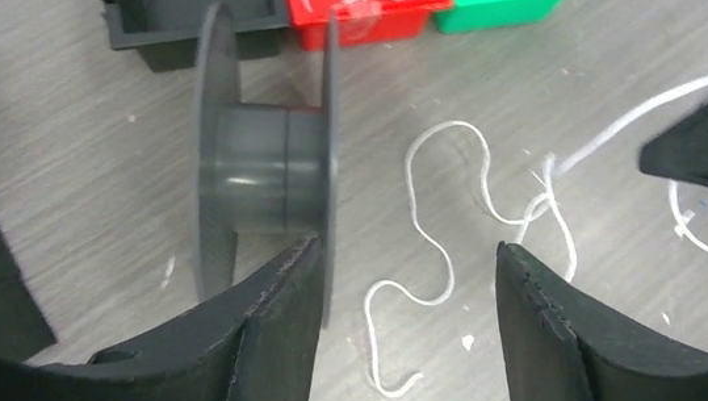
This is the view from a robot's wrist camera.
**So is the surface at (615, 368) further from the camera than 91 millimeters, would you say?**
nope

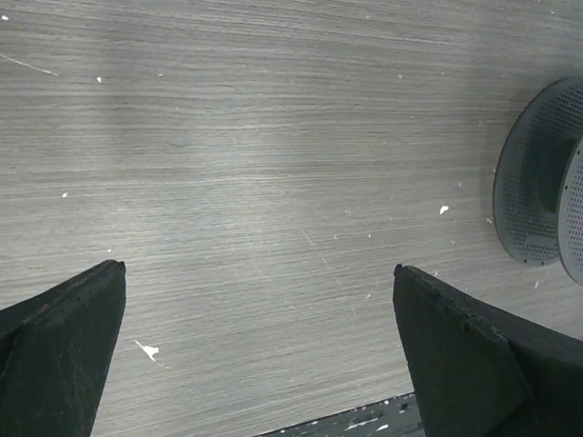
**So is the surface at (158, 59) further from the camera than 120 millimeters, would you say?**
yep

